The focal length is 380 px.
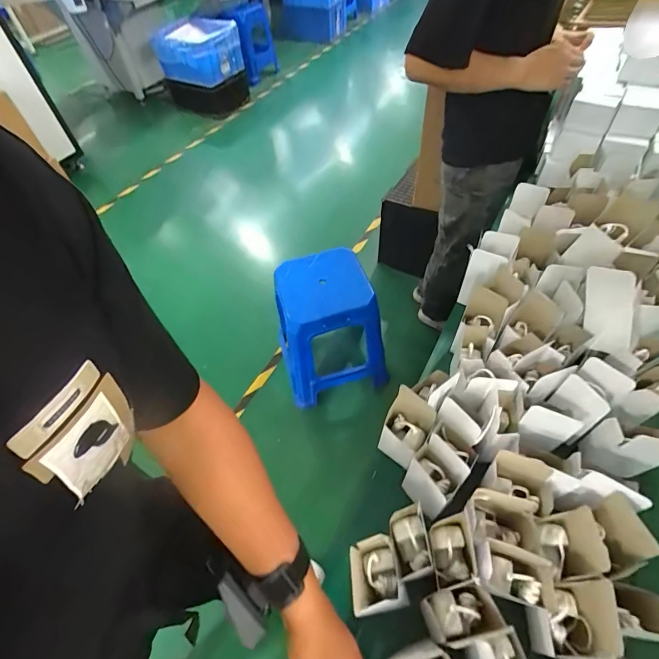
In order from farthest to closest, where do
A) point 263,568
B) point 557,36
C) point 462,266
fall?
point 462,266
point 557,36
point 263,568

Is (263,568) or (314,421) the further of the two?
(314,421)

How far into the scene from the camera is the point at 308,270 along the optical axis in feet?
4.543

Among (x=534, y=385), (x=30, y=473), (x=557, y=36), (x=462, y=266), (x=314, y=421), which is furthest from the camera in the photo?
(x=314, y=421)

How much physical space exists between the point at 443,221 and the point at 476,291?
0.642 m

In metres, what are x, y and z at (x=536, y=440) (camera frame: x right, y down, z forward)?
(0.305, 0.164, 0.565)

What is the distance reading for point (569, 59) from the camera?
84.7 cm

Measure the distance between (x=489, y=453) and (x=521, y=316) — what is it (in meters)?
0.235

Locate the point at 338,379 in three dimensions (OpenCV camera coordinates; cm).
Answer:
(3.3, 19.0, 146.4)

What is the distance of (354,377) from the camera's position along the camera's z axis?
1.441m

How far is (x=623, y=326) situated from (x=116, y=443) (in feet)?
2.155

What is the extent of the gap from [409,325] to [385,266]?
1.299ft

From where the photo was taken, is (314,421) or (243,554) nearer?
(243,554)

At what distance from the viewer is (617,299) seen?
1.800 feet

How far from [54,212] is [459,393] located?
0.527m

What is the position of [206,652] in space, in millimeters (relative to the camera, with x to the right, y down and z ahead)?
(-339, 893, 1061)

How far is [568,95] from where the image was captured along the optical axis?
0.982 metres

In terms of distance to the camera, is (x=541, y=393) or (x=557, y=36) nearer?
(x=541, y=393)

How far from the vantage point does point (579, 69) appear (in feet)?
2.913

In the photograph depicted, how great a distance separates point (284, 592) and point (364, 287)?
3.217 ft

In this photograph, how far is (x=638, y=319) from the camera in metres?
0.610

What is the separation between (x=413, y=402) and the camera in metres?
0.532

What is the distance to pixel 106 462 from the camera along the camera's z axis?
27.9 cm
